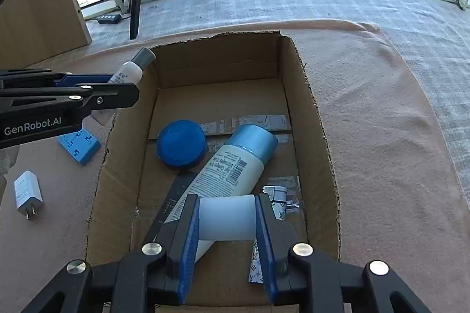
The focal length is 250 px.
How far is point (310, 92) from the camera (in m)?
0.197
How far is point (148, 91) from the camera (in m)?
0.276
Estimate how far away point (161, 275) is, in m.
0.068
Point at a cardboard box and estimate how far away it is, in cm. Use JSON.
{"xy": [221, 82], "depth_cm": 29.9}
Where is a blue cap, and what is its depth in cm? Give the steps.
Pixel: (251, 137)
Endpoints: (234, 131), (273, 151)
Size in the image = √((273 − 234)² + (151 − 131)²) = 44 px
Real size ≈ 4.0 cm
Distance from the camera = focal length × real size / size in the image = 250 × 4.0 / 44 = 22.7 cm
